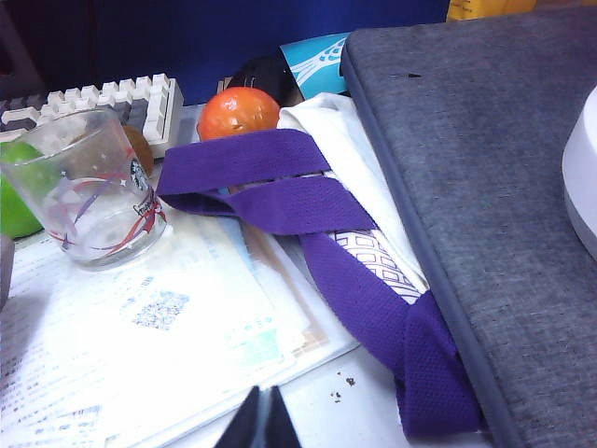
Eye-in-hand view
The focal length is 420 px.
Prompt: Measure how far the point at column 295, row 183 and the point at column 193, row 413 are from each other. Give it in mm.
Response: 139

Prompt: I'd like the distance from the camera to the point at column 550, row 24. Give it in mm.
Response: 358

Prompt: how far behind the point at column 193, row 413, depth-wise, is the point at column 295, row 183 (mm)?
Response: 47

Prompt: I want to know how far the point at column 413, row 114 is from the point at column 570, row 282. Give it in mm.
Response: 142

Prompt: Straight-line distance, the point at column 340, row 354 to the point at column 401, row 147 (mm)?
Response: 128

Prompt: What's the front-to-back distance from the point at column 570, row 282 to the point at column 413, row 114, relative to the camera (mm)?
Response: 92

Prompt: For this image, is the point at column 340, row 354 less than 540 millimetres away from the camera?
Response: Yes.

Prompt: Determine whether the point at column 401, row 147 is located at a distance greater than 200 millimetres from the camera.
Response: Yes.

